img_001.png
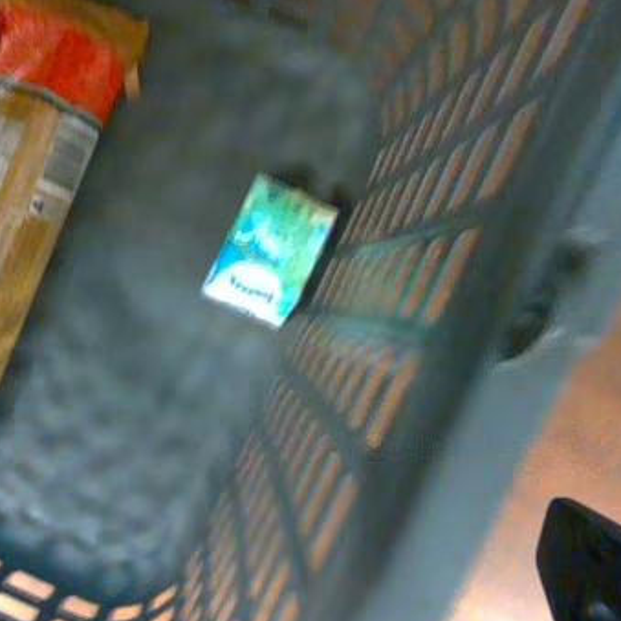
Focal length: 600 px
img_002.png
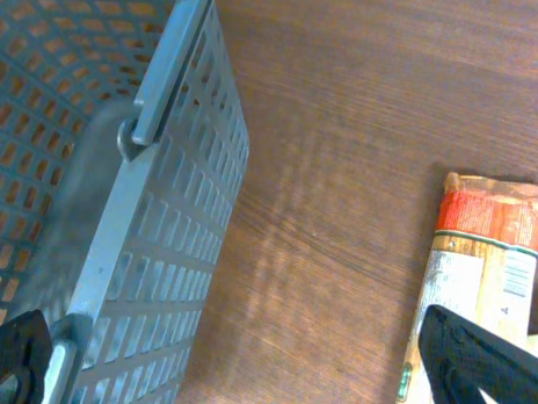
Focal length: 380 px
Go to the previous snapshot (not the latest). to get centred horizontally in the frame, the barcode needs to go right.
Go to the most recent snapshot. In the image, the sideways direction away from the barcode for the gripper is left.
